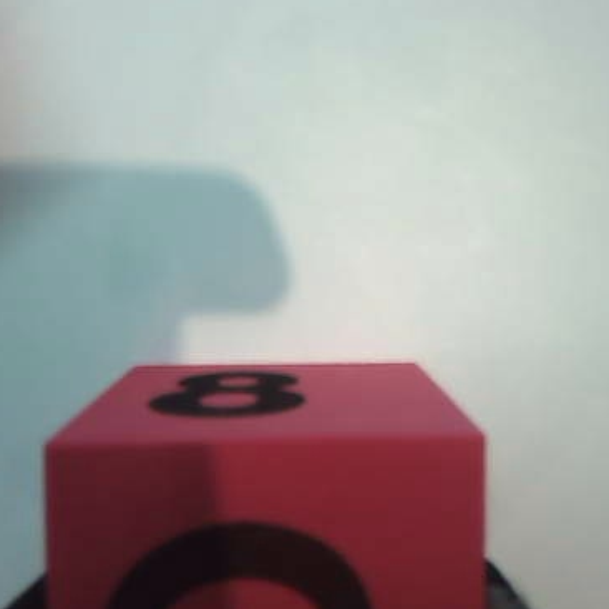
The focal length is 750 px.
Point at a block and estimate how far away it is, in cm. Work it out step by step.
Pixel: (259, 525)
Edge pixels: (47, 523), (482, 523)
Apparent size = 482 - 47 = 435 px
Physical size ≈ 4.8 cm
Distance = focal length · physical size / apparent size = 750 · 4.8 / 435 = 8.3 cm
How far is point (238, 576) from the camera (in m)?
0.085
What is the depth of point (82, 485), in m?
0.082
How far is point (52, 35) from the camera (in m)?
0.129
